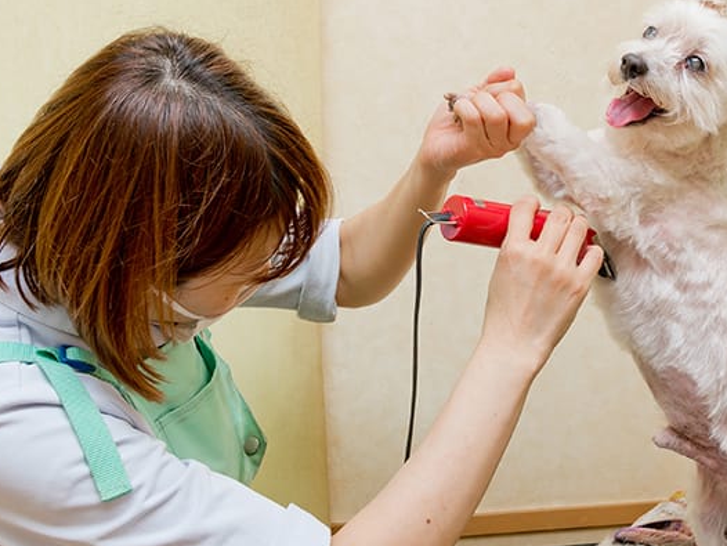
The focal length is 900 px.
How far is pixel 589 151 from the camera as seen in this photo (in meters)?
0.99

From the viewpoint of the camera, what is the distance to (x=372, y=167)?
1.51 meters

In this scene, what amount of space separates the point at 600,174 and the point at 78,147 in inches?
21.8

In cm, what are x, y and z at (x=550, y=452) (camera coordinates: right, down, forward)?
(33, 32, 158)

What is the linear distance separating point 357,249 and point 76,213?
53cm

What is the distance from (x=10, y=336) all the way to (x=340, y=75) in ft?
2.89

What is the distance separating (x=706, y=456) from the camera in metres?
1.09

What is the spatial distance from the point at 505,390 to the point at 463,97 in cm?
35

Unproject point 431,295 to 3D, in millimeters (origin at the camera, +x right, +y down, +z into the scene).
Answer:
(118, 38, 1541)

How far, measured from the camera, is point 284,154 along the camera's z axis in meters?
0.71

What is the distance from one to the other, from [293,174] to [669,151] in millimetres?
496

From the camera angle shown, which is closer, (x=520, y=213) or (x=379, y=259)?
(x=520, y=213)

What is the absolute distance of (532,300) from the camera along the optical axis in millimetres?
794

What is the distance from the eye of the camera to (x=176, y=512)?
682mm

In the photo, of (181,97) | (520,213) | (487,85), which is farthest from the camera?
(487,85)

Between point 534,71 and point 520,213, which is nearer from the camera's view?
point 520,213

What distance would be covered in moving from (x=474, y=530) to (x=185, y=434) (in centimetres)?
73

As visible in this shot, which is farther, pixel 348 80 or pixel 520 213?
pixel 348 80

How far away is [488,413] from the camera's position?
743 millimetres

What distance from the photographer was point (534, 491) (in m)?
1.58

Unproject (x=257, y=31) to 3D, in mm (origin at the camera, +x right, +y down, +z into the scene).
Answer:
(-162, -373, 1413)

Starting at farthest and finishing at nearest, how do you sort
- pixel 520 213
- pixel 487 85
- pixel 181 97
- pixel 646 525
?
pixel 646 525
pixel 487 85
pixel 520 213
pixel 181 97

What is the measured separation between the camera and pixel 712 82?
966mm
